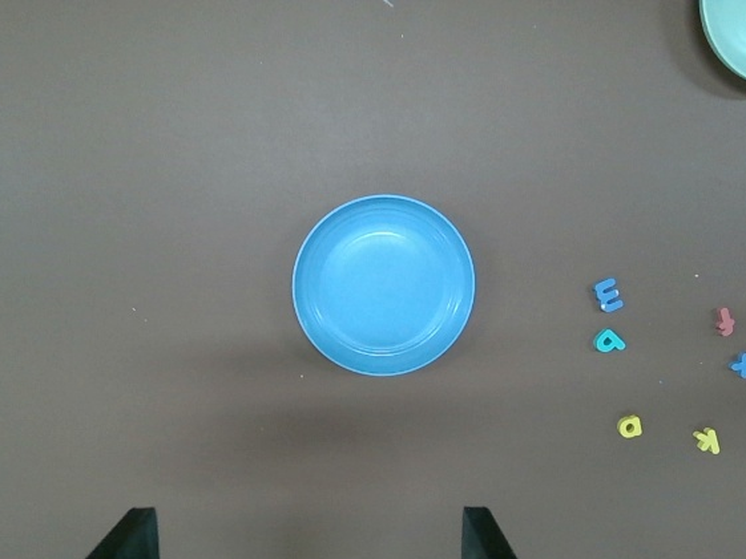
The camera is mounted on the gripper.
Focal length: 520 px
Operator: The blue plate at (383, 271): lateral and vertical shift needed to align the TCP in centimetres? Roughly is fine. Use a full sentence.
Robot: Lining up the fingers on the blue plate at (383, 271) means moving them 5cm right and 8cm up.
Operator: The blue plate at (383, 271) — depth in centimetres? Roughly is fine. Use a full sentence.
Robot: The distance between the lens and the blue plate at (383, 271) is 57cm.
